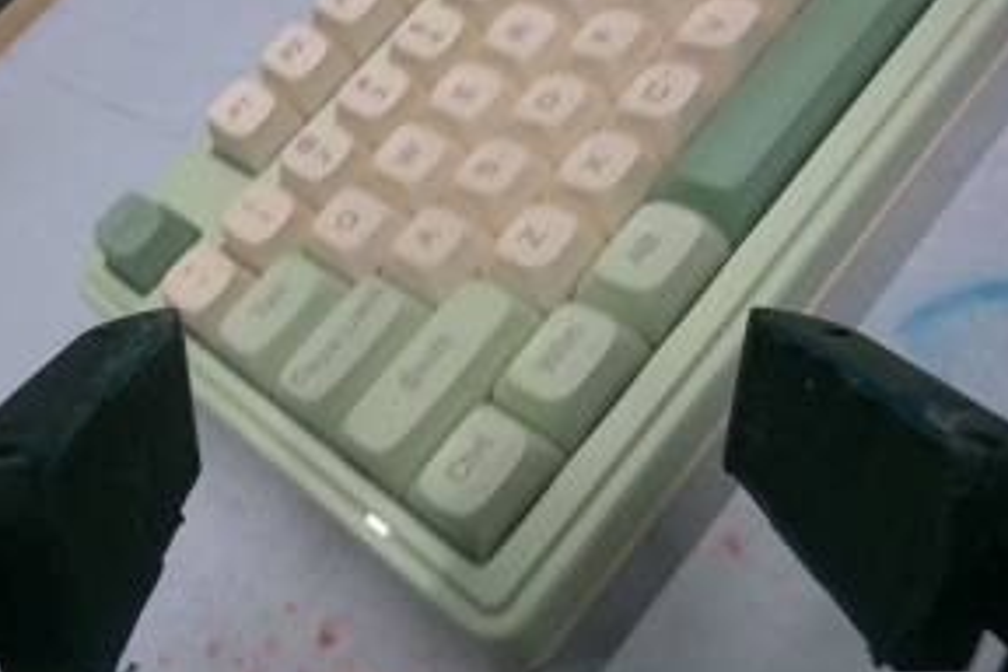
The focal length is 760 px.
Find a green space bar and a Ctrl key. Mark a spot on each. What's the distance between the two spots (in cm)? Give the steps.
Green space bar: at (754, 141), depth ≈ 13.1 cm
Ctrl key: at (488, 474), depth ≈ 12.0 cm
Gap in the image plane ≈ 7.4 cm
Depth gap = 13.1 − 12.0 = 1.1 cm
Distance = √(gap in the image plane² + depth gap²) = √(7.4² + 1.1²) = 7.5 cm
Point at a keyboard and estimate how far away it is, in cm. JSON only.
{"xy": [502, 187], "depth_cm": 14.5}
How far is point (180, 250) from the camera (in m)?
0.17
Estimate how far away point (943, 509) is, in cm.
7.1
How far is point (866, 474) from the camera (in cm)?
8.0
